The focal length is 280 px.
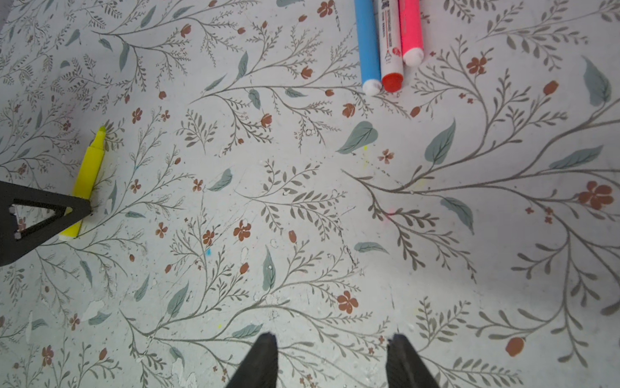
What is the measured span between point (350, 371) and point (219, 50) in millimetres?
301

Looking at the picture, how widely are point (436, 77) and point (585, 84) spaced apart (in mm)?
89

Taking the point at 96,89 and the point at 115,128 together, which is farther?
the point at 96,89

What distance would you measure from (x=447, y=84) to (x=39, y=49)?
0.589 meters

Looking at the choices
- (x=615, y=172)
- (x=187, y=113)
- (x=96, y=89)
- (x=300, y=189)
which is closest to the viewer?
(x=615, y=172)

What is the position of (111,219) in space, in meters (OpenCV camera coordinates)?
(-0.207, 0.025, 0.318)

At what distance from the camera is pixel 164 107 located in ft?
1.048

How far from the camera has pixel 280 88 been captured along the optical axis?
0.852ft

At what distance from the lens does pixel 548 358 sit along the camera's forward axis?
0.485 feet

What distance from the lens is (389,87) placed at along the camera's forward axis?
20.7cm

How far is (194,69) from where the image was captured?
31.2 centimetres

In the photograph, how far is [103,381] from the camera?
28.0 centimetres

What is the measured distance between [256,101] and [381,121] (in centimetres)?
12.1

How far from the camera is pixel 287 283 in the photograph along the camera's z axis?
22.1 cm

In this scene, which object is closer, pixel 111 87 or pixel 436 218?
pixel 436 218

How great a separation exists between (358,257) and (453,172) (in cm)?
8.6

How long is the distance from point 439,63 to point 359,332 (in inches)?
7.49

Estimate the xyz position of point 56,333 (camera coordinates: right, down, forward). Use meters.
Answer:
(-0.259, 0.135, 0.318)

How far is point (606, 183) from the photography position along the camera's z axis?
0.150m

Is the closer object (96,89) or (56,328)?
(56,328)

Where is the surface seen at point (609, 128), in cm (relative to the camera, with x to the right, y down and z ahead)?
(17.8, -3.7, 15.4)

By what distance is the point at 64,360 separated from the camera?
1.003 ft

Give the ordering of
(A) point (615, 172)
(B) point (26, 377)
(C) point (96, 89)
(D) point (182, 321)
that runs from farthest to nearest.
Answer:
(C) point (96, 89) → (B) point (26, 377) → (D) point (182, 321) → (A) point (615, 172)
